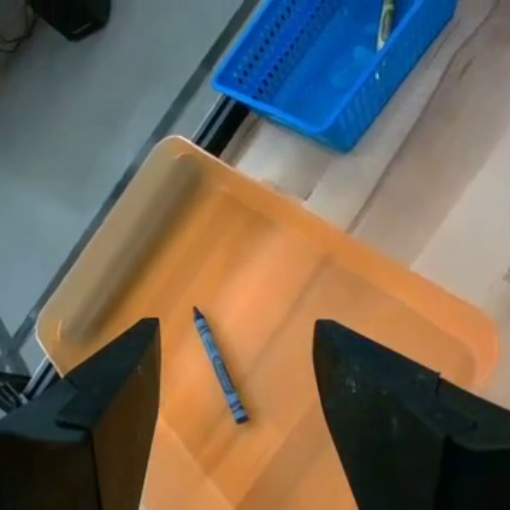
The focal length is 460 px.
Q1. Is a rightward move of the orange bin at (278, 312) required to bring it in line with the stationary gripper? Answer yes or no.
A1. No

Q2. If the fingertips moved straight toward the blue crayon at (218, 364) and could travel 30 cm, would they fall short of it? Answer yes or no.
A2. No

